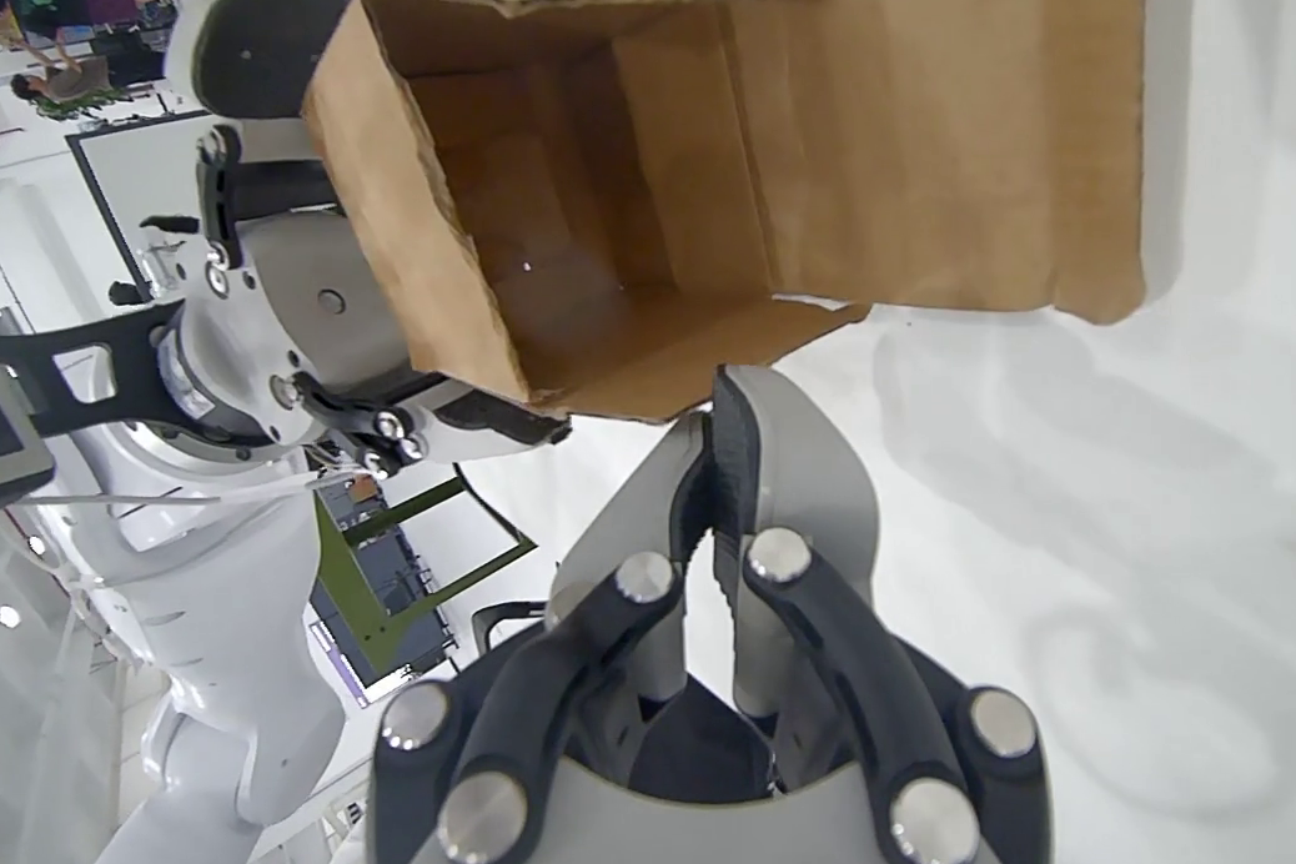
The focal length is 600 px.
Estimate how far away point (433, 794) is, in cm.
6.3
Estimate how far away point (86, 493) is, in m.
0.231
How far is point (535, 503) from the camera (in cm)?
48.9
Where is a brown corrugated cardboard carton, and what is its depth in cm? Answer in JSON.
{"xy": [593, 189], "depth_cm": 18.0}
